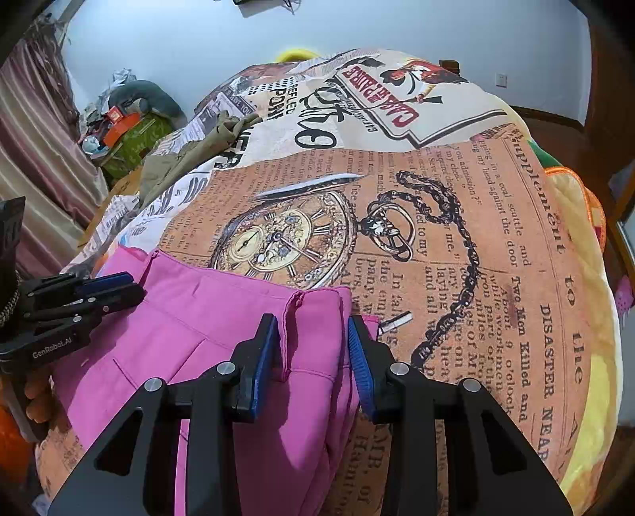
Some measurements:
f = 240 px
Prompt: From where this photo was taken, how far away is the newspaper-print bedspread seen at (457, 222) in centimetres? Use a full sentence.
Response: Looking through the camera, the newspaper-print bedspread seen at (457, 222) is about 16.7 centimetres away.

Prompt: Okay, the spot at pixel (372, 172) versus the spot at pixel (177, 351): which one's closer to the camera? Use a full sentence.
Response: Looking at the spot at pixel (372, 172) and the spot at pixel (177, 351), the camera sits closer to the spot at pixel (177, 351).

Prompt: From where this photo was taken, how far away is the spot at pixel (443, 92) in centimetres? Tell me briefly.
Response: The depth of the spot at pixel (443, 92) is 24.4 centimetres.

